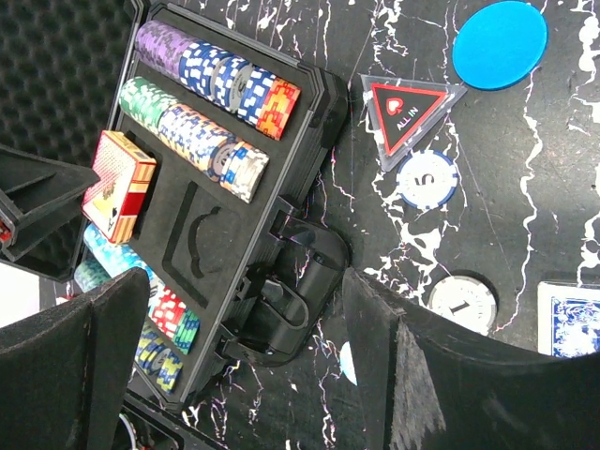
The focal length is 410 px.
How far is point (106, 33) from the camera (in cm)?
39.5
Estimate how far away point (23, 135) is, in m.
0.437
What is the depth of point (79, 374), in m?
0.094
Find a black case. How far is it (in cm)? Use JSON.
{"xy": [245, 230], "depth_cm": 31.1}
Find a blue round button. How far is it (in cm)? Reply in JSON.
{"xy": [502, 37], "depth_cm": 23.9}
